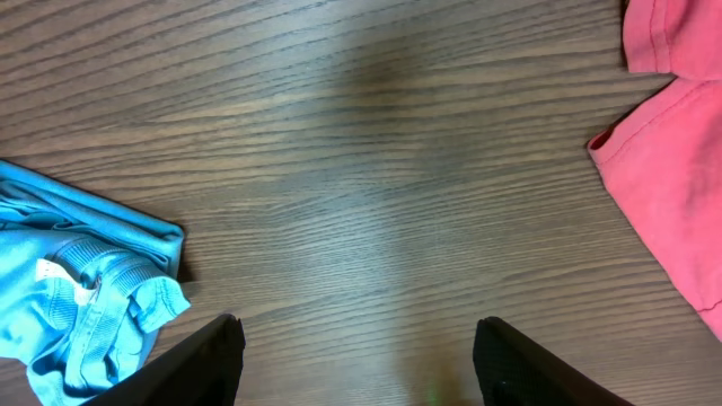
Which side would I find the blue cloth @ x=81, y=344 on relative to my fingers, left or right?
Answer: left
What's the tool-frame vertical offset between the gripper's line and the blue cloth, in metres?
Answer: 0.132 metres down
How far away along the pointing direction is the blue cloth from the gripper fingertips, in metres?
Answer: approx. 0.122 metres
